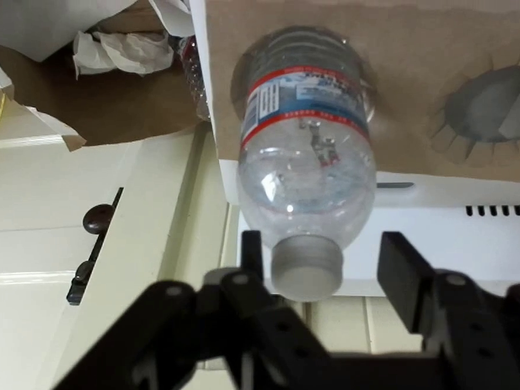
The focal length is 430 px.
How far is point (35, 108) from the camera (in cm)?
47.5
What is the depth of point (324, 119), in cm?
17.9
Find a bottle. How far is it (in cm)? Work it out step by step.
Position in the image: (306, 175)
Endpoints: (237, 167), (373, 160)
Span in the image = sqrt((373 - 237)^2 + (167 - 160)^2) = 136 px
Physical span ≈ 5.8 cm
Distance from the camera = focal length * physical span / span in the image = 430 * 5.8 / 136 = 18.3 cm
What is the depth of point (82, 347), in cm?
45.7
